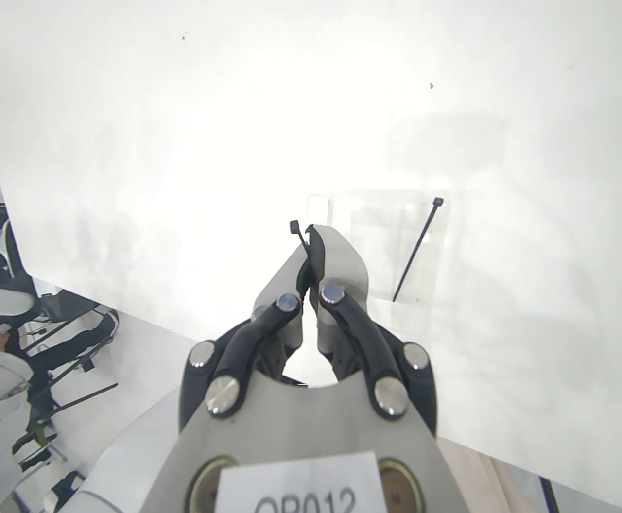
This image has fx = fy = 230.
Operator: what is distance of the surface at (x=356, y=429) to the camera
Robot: 2.4 in.
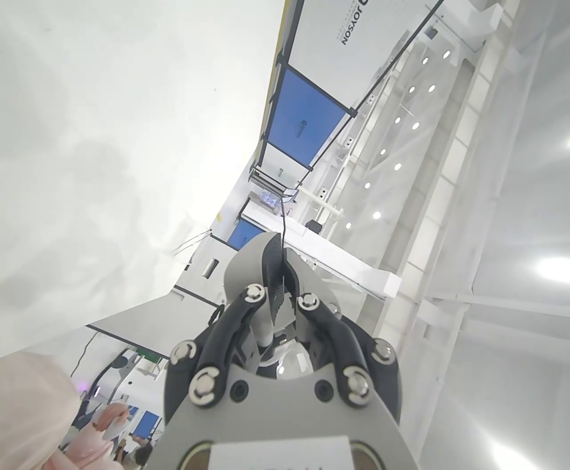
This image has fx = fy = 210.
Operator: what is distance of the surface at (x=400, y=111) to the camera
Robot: 238.0 in.
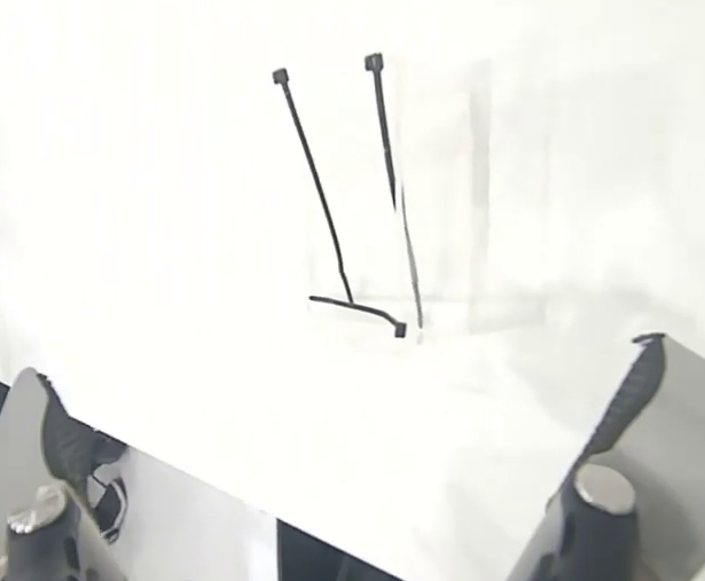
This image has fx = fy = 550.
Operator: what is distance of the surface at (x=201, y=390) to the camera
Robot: 13.1 in.
